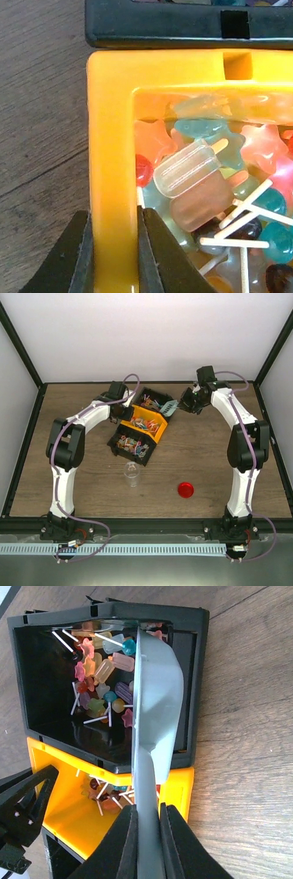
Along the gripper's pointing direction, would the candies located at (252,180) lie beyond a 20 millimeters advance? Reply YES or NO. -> YES.
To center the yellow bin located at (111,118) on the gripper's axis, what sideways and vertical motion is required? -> Left by 1 millimeter and up by 36 millimeters.
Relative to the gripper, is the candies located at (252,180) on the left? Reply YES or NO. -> NO.
